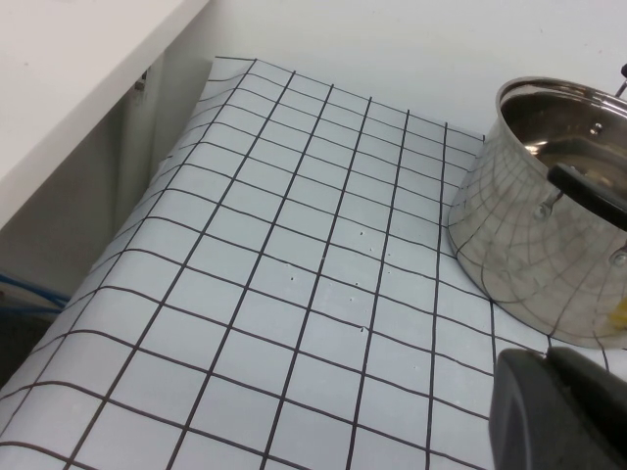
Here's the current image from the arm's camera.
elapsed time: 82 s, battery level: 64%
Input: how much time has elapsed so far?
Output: 82 seconds have elapsed.
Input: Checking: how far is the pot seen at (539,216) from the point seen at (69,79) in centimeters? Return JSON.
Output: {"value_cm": 38.5}
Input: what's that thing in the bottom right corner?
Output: it looks like part of the dark gripper holding the camera.
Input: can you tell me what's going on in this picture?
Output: a shiny steel pot sits on a white surface with a black grid pattern, with a white ledge on the left and part of a dark gripper at the bottom right.
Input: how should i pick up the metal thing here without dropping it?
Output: grip it firmly by its black handle and keep it level as you lift.
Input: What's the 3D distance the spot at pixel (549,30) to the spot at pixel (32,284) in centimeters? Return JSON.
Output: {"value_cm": 81.4}
